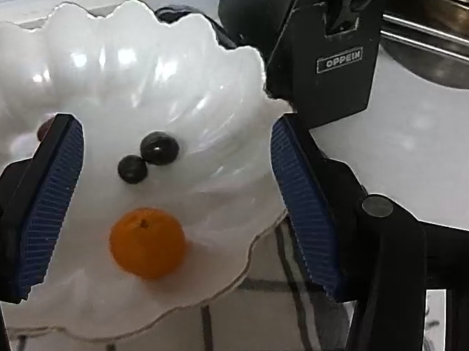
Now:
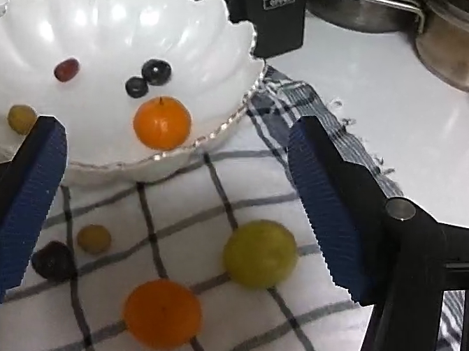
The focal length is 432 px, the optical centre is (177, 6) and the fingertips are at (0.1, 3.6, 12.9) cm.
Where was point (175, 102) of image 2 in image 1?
[165, 218]
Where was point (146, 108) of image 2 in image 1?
[125, 225]
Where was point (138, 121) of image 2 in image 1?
[115, 239]
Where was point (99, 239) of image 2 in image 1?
out of view
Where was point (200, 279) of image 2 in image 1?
out of view
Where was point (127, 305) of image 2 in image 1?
out of view
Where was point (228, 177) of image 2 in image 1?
[224, 321]
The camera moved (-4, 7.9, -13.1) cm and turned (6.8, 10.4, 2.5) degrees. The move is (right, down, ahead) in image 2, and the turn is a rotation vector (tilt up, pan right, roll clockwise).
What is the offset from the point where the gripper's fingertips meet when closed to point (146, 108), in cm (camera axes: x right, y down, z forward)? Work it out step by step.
In image 1: (125, 225)
Lens distortion: too large to triangulate
Depth by eye ≈ 33.9 cm
Right of the camera ≈ -2.5 cm
Down from the camera ≈ 8.2 cm
Offset = (right, down, depth) - fingertips = (-2.5, 8.2, 33.9) - (0.1, 3.6, 12.9) = (-2.6, 4.6, 21.0) cm
Between the fingers? no
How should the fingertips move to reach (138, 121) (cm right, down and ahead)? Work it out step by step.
In image 1: (115, 239)
Lens distortion: too large to triangulate
Depth by eye ≈ 33.7 cm
Right of the camera ≈ -3.2 cm
Down from the camera ≈ 9.3 cm
Offset = (right, down, depth) - fingertips = (-3.2, 9.3, 33.7) - (0.1, 3.6, 12.9) = (-3.3, 5.7, 20.8) cm
Between the fingers? no
